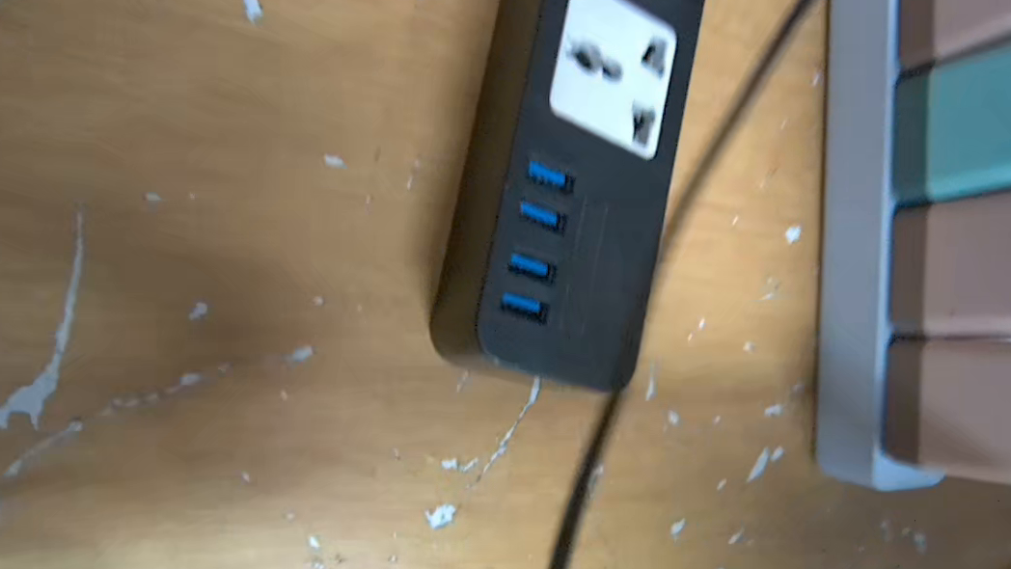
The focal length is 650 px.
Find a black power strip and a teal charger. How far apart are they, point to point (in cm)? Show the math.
Black power strip: pixel (563, 195), depth ~ 16.3 cm
Teal charger: pixel (981, 111), depth ~ 19.9 cm
Difference in the image plane ~ 13.4 cm
Depth difference = 19.9 - 16.3 = 3.6 cm
Distance = sqrt(difference in the image plane**2 + depth difference**2) = sqrt(13.4**2 + 3.6**2) = 13.9 cm
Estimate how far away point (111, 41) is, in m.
0.145
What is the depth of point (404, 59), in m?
0.175
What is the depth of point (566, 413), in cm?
20.2
